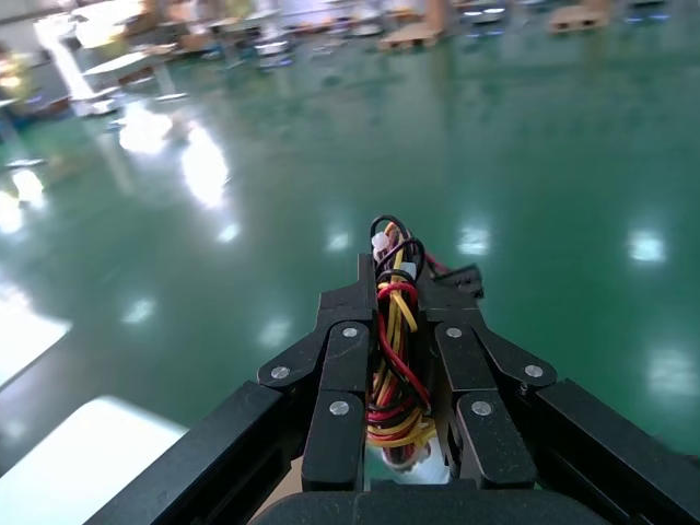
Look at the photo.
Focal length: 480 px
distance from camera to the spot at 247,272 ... 2.231 m
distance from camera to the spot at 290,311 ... 1.956 m
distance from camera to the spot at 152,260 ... 2.506 m
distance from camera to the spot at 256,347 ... 1.821 m
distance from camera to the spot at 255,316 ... 1.967 m
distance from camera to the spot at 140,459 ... 0.785 m
